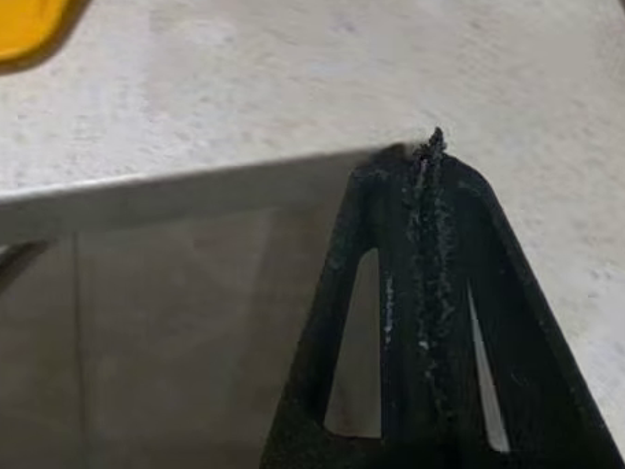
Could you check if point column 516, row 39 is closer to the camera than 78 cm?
Yes.
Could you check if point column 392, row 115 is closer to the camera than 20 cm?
No.
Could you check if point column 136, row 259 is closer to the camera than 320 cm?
Yes.
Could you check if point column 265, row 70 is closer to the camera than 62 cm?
Yes.
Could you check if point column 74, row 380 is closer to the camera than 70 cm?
No.
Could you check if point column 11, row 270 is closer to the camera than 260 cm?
Yes.
